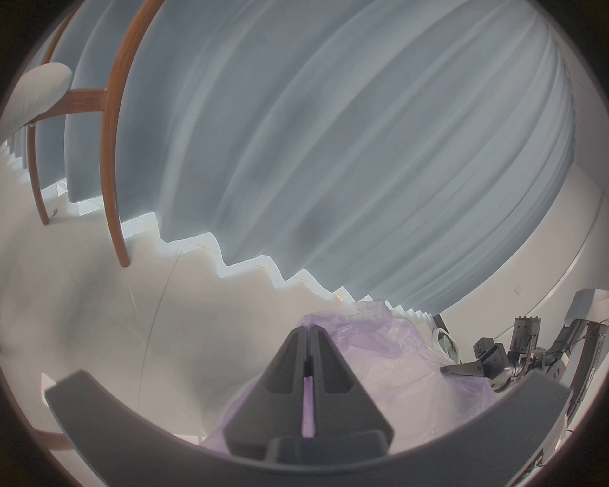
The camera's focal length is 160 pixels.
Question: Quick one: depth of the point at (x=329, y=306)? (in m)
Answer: About 0.682 m

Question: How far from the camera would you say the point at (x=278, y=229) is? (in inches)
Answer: About 20.1 in

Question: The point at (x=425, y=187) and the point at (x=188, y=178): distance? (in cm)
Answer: About 64.1 cm

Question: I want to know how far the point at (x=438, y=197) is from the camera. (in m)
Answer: About 0.414 m

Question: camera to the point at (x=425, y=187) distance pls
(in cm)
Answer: About 42.5 cm

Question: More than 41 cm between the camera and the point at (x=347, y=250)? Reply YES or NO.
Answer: YES

